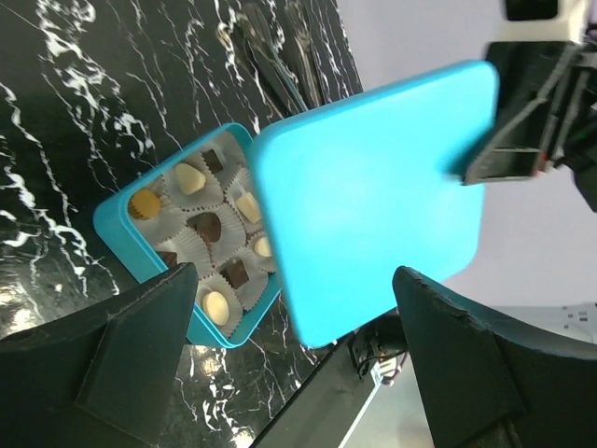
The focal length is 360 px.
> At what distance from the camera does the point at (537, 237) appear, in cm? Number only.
75.8
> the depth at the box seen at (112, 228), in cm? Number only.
30.9
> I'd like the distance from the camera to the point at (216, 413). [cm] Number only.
39.5
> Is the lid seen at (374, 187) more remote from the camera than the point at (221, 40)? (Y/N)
N.
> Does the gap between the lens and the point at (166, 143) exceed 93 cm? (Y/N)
N.
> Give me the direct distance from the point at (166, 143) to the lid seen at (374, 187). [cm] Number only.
26.3
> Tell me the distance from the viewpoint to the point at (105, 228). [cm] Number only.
31.6
